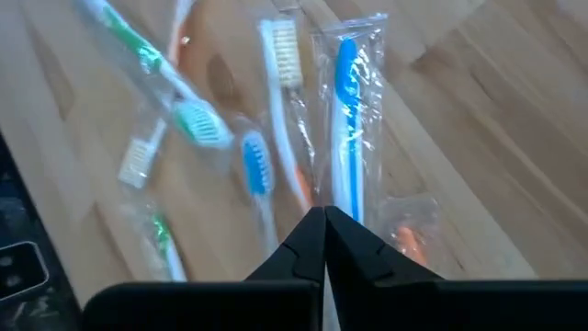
**Question:** depth from camera for the spot at pixel <219, 270>
I need it in cm. Reply in plain English.
**Answer:** I'd say 17.2 cm.

**Question:** Pick the farther one: the spot at pixel <50, 74> or the spot at pixel <262, 162>. Reply in plain English.
**Answer:** My answer is the spot at pixel <50, 74>.

**Question:** Less than 8.3 cm from the camera: is that where the spot at pixel <496, 175> is? Reply YES or NO.
**Answer:** NO

**Question:** In this picture, how far from the camera is the spot at pixel <288, 85>, in cm? Reply in plain English.
**Answer:** 13.8 cm or so.

**Question:** Give me the range from the camera to the spot at pixel <296, 72>. I need it in cm. Reply in plain English.
**Answer:** About 13.6 cm from the camera.

**Question:** How far does the camera sit from the spot at pixel <515, 236>, in cm? Reply in plain English.
**Answer:** 10.3 cm or so.

